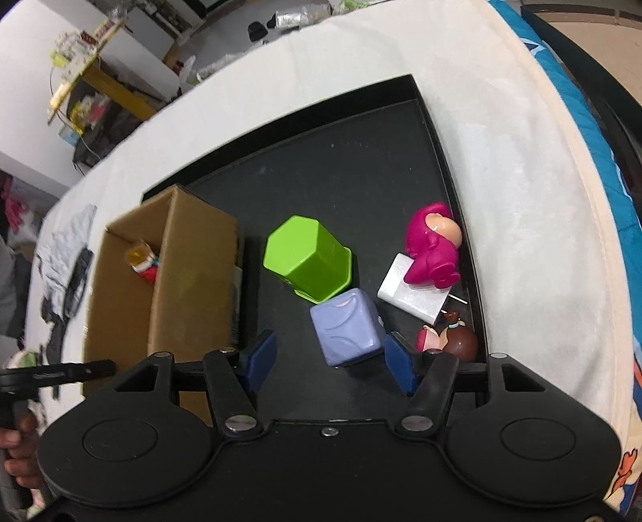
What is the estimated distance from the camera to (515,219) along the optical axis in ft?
0.663

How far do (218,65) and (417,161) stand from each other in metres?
1.676

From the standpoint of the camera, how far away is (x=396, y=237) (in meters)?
0.242

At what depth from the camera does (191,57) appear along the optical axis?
115.2cm

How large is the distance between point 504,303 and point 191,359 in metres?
0.236

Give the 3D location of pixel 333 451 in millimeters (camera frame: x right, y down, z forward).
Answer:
(1, 36, 49)

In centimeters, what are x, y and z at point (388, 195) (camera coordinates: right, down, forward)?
(5.1, -6.1, 25.5)

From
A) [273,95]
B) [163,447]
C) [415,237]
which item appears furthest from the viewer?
[273,95]

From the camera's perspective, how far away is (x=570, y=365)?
0.152 m

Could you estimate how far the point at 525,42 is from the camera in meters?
0.224

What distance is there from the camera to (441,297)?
19.5cm

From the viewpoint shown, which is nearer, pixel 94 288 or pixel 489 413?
pixel 489 413

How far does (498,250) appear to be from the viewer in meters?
0.202

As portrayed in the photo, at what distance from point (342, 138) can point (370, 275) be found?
152 millimetres

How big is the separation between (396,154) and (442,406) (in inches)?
9.72

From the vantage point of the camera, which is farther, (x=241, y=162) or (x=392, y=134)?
(x=241, y=162)

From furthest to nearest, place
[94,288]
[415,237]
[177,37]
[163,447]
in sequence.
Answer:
1. [177,37]
2. [94,288]
3. [415,237]
4. [163,447]

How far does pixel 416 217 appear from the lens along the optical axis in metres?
0.210

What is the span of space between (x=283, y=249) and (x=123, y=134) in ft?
5.677

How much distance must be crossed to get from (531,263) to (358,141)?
20.0cm

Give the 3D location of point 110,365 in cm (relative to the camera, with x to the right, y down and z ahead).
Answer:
(-23.9, 11.0, 24.8)

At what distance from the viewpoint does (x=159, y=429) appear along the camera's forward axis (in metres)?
0.048

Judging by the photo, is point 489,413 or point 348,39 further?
point 348,39
